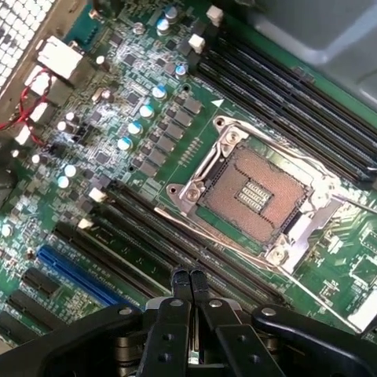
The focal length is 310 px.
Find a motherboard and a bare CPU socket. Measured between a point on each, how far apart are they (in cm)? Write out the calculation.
Motherboard: at (111, 157), depth ≈ 21.5 cm
Bare CPU socket: at (254, 192), depth ≈ 20.9 cm
Offset in the image plane ≈ 10.0 cm
Depth offset = 21.5 − 20.9 = 0.6 cm
Distance = √(offset in the image plane² + depth offset²) = √(10.0² + 0.6²) = 10.0 cm
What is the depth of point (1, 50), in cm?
16.2
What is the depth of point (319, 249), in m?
0.21
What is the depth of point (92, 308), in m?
0.22
